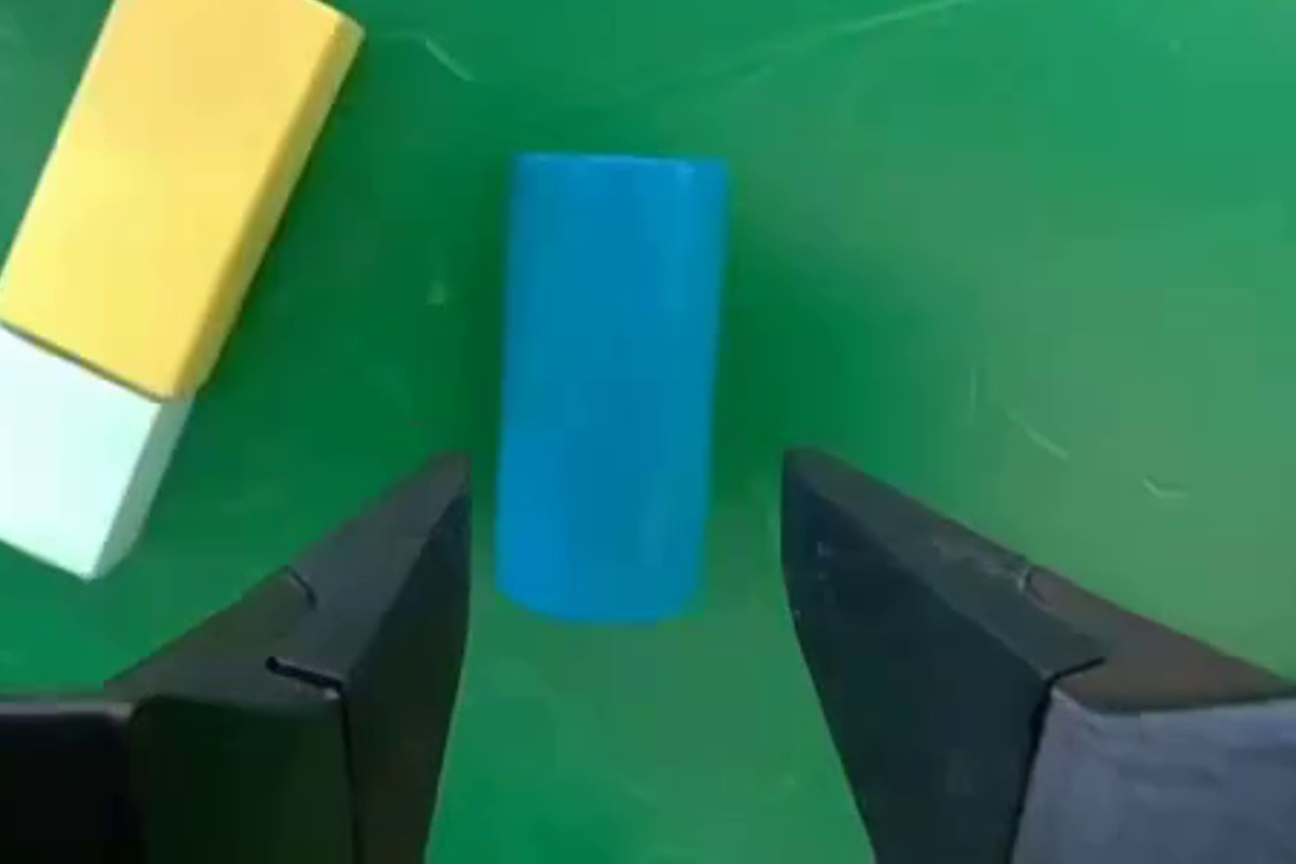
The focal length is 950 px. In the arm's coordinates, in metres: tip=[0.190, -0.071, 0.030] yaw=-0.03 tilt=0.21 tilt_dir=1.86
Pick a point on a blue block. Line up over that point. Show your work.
Blue block: pixel (617, 217)
Going straight down, the gripper lands at: (648, 462)
Offset right in the image ≈ -0.005 m
Offset up in the image ≈ 0.032 m
Image right, in the arm's axes = (cos(yaw), sin(yaw)) = (cos(-0.03), sin(-0.03)) = (1.000, -0.030)
Image up, in the arm's axes = (-sin(yaw), cos(yaw)) = (0.030, 1.000)
Move = offset right · image right + offset up · image up = -0.005 · (1.000, -0.030) + 0.032 · (0.030, 1.000) = (-0.004, 0.032) m
Goal = tip + move = (0.190, -0.071) + (-0.004, 0.032) = (0.186, -0.039) m
Length of the move = √((-0.004)² + 0.032²) = 0.032 m
Already lined up (within 0.02 m)? 0.032 ≥ 0.02, so no
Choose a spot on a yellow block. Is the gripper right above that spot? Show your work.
Yellow block: pixel (223, 56)
Going straight down, the gripper lands at: (648, 462)
Offset right in the image ≈ -0.061 m
Offset up in the image ≈ 0.054 m
Image right, in the arm's axes = (cos(yaw), sin(yaw)) = (cos(-0.03), sin(-0.03)) = (1.000, -0.030)
Image up, in the arm's axes = (-sin(yaw), cos(yaw)) = (0.030, 1.000)
Move = offset right · image right + offset up · image up = -0.061 · (1.000, -0.030) + 0.054 · (0.030, 1.000) = (-0.059, 0.056) m
Goal = tip + move = (0.190, -0.071) + (-0.059, 0.056) = (0.131, -0.015) m
Length of the move = √((-0.059)² + 0.056²) = 0.081 m
Lined up (within 0.02 m)? 0.081 ≥ 0.02, so no
